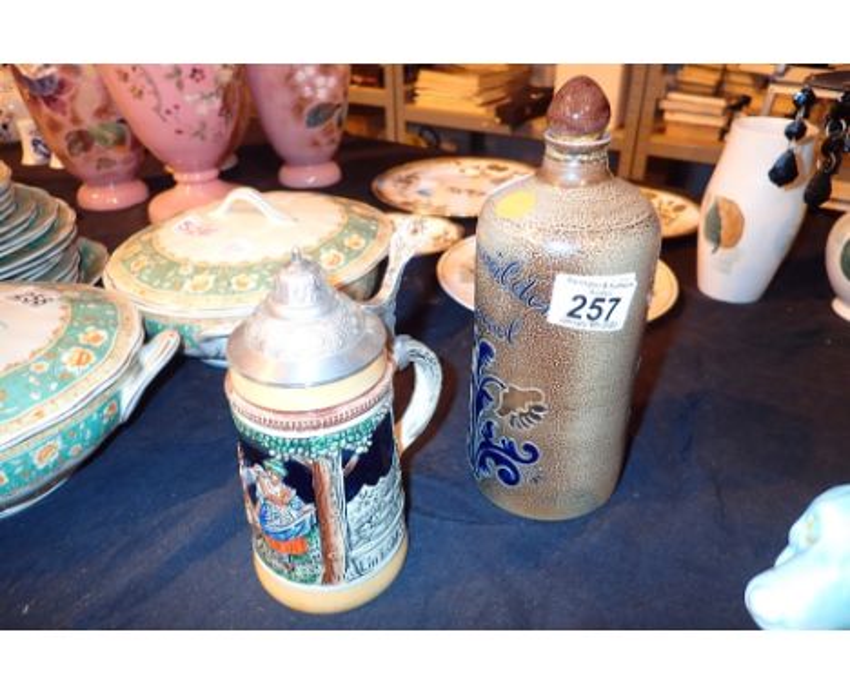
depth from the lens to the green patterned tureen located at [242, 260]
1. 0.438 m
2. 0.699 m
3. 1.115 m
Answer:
2.
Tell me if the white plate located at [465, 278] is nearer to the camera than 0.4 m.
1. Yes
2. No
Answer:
2.
